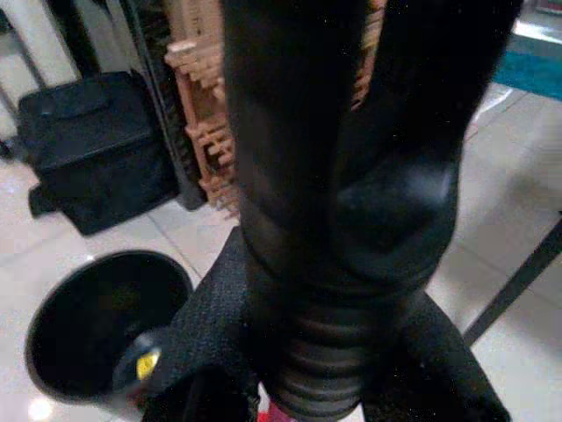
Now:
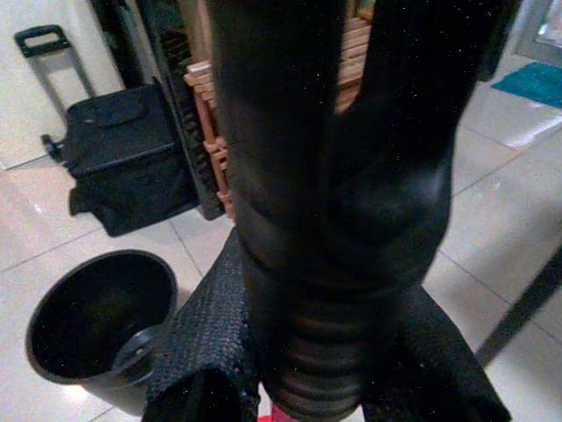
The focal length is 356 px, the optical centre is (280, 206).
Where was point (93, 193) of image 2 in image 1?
[60, 191]
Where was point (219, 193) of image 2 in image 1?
[201, 181]
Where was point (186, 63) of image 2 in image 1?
[166, 43]
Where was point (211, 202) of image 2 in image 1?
[192, 191]
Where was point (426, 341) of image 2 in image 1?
on the gripper
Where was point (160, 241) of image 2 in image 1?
[141, 237]
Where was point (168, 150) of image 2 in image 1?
[145, 139]
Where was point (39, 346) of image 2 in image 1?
[39, 360]
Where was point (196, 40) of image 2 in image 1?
[174, 18]
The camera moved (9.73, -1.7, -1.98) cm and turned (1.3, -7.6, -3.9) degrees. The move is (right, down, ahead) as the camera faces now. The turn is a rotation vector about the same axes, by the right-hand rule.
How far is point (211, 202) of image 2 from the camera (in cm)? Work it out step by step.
Match in image 1: (192, 191)
Lens distortion: small
With the camera's turn undone = (192, 191) rotated by (-1.3, 7.6, 3.9) degrees = (242, 195)
Shift in x = 242 - 211 = 31 px
Pixels from centre = 242 - 280 = -38 px
Depth = (focal length × move right - pixels from centre × move ahead) / shift = (356 × 9.73 - (-38) × (-1.98)) / 31 = (3463.88 - 75.24) / 31 = 3388.64 / 31 = 109.3 cm
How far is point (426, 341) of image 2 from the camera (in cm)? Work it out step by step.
Match in image 1: it moves with the camera, so can't triangulate
Depth ≈ 6.1 cm
